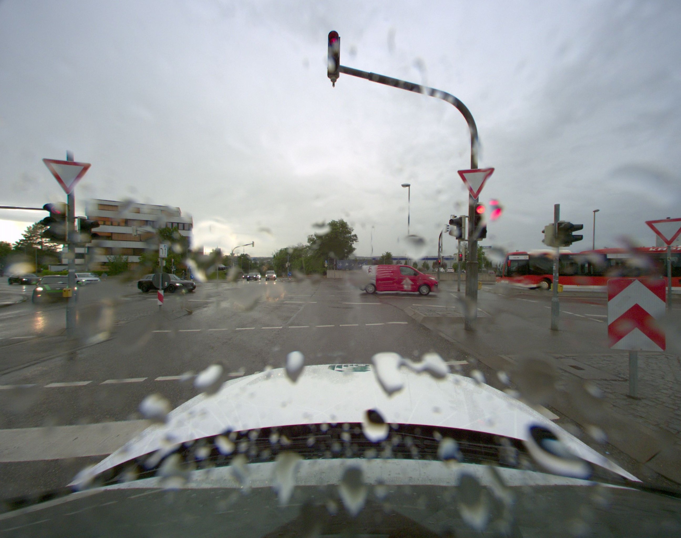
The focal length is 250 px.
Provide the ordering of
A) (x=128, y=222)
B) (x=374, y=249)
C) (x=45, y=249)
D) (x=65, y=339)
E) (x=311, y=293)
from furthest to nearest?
(x=45, y=249) → (x=128, y=222) → (x=374, y=249) → (x=311, y=293) → (x=65, y=339)

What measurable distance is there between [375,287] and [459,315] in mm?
8563

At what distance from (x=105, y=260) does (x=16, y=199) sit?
6641 cm

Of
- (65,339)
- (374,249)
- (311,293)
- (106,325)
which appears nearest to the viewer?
(65,339)

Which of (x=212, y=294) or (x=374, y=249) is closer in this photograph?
(x=212, y=294)

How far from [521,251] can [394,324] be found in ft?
58.8

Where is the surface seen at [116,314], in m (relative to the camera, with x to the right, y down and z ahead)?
(-8.67, 1.74, 9.67)

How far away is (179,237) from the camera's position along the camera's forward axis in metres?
55.2

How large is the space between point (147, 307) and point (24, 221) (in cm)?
398

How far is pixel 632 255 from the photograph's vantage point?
1748 centimetres

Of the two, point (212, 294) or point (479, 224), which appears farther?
point (212, 294)

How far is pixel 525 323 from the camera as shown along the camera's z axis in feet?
24.0

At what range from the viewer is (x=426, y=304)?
1120 cm

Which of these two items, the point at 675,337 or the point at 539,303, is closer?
the point at 539,303

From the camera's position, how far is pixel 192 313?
30.4 ft

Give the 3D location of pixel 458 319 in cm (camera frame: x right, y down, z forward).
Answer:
(330, 150, 743)

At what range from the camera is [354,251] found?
174ft

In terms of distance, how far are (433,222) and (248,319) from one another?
6242 mm

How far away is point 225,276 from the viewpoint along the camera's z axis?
2404 inches

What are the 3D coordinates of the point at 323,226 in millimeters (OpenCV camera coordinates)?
(-4525, -8437, 53662)

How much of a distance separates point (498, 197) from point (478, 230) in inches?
36.3

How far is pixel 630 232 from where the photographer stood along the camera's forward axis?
7.45m

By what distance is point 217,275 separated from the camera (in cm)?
5943
